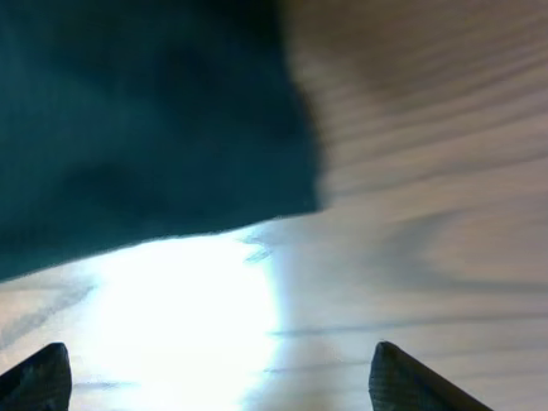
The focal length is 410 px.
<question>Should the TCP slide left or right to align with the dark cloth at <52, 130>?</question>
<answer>left</answer>
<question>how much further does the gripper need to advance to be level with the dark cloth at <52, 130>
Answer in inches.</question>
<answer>3.8 in</answer>
